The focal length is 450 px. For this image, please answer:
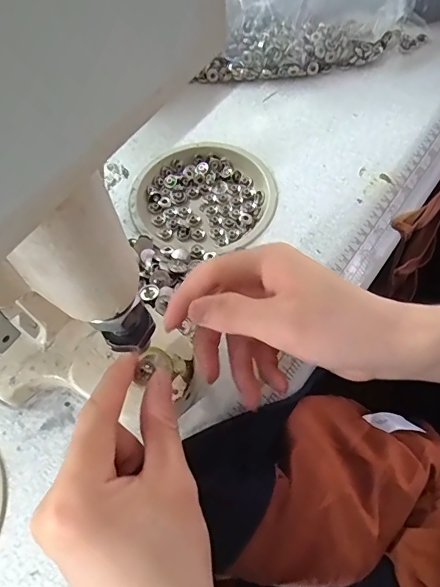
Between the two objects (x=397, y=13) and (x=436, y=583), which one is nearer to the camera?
(x=436, y=583)

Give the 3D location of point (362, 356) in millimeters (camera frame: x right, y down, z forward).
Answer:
(73, 32, 231)

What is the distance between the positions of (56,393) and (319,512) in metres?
0.194

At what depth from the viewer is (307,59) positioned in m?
0.429

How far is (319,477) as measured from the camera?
32.6 cm

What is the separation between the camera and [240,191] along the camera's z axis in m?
0.396

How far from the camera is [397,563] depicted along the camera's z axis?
1.185 feet

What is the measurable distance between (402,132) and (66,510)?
0.387 meters

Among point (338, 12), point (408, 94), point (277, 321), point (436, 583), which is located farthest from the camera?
point (338, 12)

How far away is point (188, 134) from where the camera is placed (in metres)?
0.416

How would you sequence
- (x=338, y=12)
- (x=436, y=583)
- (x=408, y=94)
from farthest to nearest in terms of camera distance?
(x=338, y=12)
(x=408, y=94)
(x=436, y=583)

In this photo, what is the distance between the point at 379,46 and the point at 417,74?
4.7 cm

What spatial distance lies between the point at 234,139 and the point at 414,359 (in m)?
0.262

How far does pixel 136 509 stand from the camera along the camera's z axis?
195 millimetres

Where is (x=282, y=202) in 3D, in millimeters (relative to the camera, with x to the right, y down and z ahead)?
(51, -75, 372)

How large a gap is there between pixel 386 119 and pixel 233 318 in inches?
10.86

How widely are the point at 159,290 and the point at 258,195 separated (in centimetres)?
12.8

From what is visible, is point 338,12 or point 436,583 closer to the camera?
point 436,583

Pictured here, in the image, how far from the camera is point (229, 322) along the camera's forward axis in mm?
240

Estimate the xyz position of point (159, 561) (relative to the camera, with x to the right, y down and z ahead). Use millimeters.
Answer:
(-26, 113, 190)

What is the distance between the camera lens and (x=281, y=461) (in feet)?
1.029

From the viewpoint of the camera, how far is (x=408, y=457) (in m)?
0.399

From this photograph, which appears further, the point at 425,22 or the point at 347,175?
the point at 425,22
